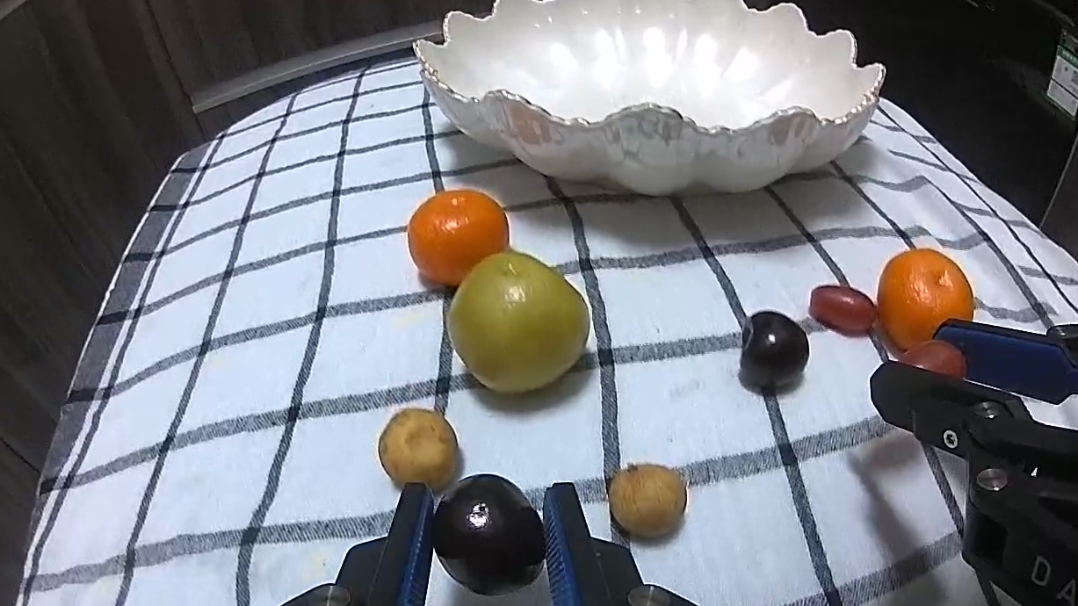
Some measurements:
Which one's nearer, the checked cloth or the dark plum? dark plum
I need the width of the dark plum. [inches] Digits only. 1.0
